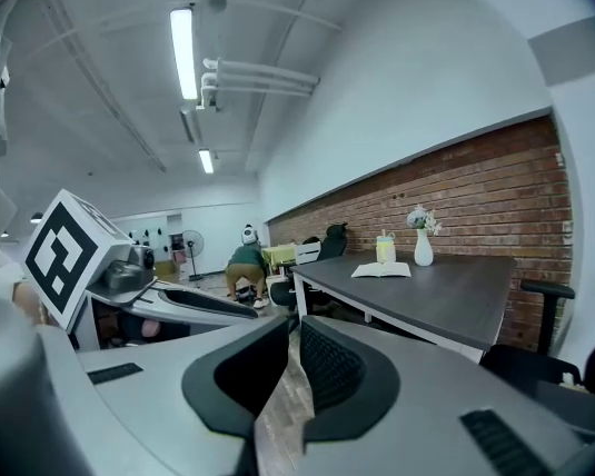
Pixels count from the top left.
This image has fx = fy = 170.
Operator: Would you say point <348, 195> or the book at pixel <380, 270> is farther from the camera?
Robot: Point <348, 195>
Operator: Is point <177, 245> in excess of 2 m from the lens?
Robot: Yes
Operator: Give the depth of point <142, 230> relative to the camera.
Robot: 4.00 m
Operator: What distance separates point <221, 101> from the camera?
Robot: 1.84 m
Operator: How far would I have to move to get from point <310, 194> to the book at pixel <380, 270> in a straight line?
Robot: 1.61 m
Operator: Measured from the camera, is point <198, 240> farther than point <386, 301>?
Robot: Yes
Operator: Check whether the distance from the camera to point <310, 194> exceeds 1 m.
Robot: Yes
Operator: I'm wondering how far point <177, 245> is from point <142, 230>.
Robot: 1.23 m
